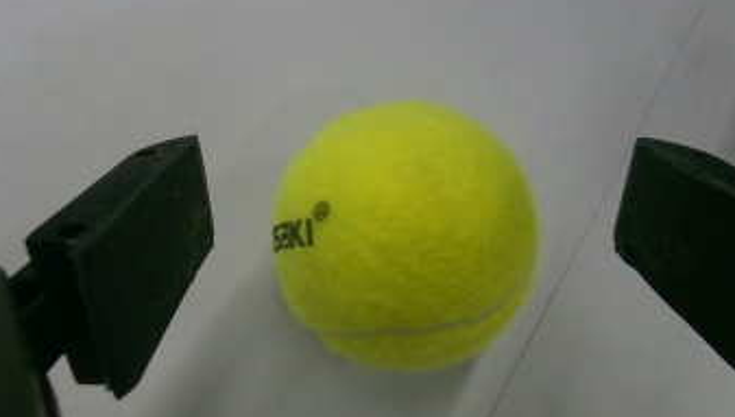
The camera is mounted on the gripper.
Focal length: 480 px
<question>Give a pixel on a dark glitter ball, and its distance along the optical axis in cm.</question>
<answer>Can't see any dark glitter ball</answer>
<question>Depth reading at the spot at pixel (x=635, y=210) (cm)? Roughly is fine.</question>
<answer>9 centimeters</answer>
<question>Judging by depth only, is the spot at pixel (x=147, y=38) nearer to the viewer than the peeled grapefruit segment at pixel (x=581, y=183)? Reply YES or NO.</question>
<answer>No peeled grapefruit segment in view</answer>
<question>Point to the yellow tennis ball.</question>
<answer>(x=408, y=234)</answer>
